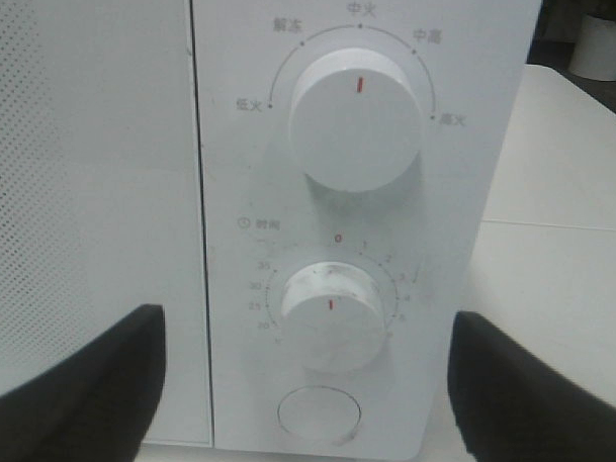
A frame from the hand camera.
[INFO] point (379,267) depth (from camera): 17.9 cm
[INFO] farther item, point (137,368) vs point (319,154): Point (319,154)
[INFO] distance from camera to point (266,425): 22.5 cm
[INFO] point (299,118) range from camera: 13.5 cm
[INFO] point (266,425) ↔ point (137,368) distance: 13.9 cm
